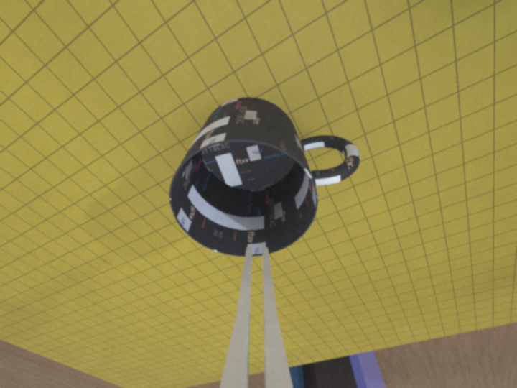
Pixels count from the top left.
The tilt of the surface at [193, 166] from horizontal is 89 degrees.
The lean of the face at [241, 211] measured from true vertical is 1 degree.
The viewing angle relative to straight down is 36 degrees.
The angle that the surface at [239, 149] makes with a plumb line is 90 degrees.
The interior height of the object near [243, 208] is 0.083 meters.
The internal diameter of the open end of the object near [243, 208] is 0.090 meters.
